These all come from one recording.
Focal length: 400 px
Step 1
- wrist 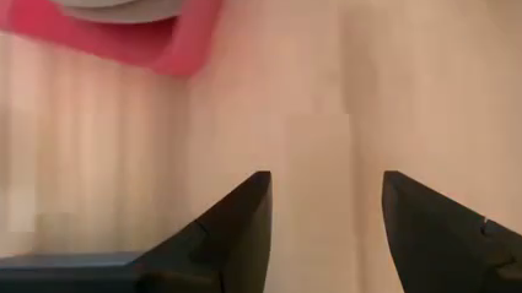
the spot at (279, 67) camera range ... 0.279 m
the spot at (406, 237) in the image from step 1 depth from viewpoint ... 0.088 m
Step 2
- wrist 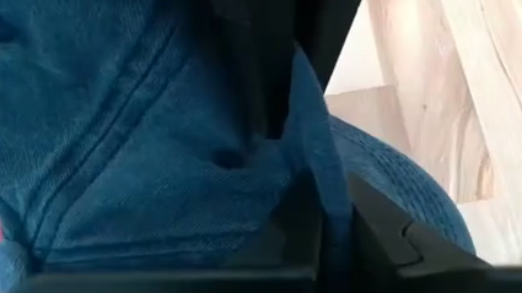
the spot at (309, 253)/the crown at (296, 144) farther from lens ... the crown at (296, 144)
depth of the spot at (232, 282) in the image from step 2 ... 0.036 m
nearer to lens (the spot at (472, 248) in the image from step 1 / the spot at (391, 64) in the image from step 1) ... the spot at (472, 248) in the image from step 1
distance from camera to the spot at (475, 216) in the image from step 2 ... 0.227 m
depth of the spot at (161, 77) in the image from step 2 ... 0.110 m
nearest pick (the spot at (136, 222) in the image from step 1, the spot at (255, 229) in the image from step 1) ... the spot at (255, 229) in the image from step 1
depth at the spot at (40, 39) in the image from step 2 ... 0.110 m
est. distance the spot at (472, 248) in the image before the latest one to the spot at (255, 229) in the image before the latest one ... 0.040 m
